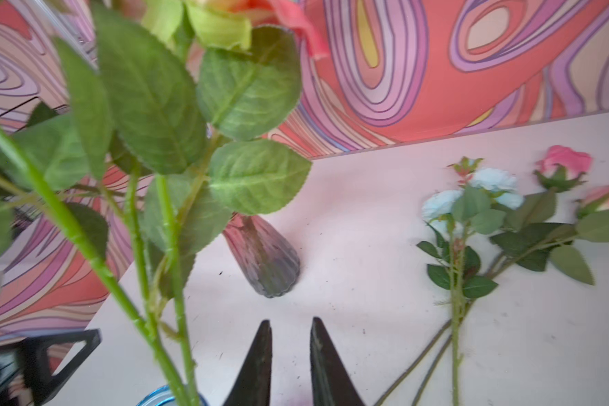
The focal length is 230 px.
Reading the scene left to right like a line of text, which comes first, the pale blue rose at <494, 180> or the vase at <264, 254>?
the vase
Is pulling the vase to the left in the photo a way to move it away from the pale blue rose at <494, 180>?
yes
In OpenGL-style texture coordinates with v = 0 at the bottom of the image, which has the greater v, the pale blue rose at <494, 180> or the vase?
the pale blue rose
